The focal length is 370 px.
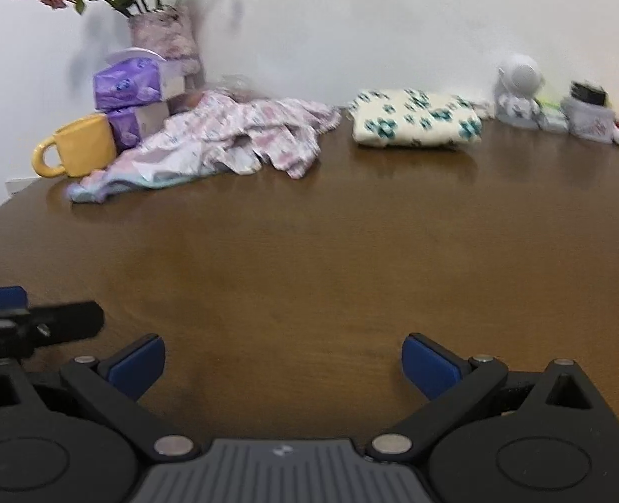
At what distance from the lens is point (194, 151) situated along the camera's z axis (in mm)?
428

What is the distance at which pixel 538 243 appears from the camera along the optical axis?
0.277 metres

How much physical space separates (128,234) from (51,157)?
45.1 cm

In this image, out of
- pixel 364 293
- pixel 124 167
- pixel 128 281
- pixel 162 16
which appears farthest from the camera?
pixel 162 16

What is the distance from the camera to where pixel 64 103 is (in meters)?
0.815

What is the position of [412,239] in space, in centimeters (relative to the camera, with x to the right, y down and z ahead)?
(8.3, -0.9, 29.4)

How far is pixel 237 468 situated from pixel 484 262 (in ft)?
0.855

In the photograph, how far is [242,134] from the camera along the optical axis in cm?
45.0

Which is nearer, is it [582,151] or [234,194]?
[234,194]

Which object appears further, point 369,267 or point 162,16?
point 162,16

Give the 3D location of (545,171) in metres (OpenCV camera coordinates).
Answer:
(0.302, -0.099, 0.400)

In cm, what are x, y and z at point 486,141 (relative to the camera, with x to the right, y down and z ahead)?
(26.4, -16.0, 49.1)

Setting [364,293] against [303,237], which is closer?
[364,293]

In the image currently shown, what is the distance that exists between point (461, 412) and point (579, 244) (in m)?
0.298

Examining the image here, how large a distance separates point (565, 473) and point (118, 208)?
0.440 meters

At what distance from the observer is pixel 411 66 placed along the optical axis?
0.627 meters

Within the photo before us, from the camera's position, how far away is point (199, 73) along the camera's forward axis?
28.07 inches

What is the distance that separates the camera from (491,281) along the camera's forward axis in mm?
245

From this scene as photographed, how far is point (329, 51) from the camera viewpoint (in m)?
0.644

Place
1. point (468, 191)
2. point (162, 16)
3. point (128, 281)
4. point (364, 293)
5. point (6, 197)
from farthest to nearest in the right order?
point (6, 197), point (162, 16), point (468, 191), point (128, 281), point (364, 293)

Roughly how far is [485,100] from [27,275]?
0.757 meters

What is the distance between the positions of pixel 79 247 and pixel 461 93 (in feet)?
2.226

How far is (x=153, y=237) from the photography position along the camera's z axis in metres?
0.325
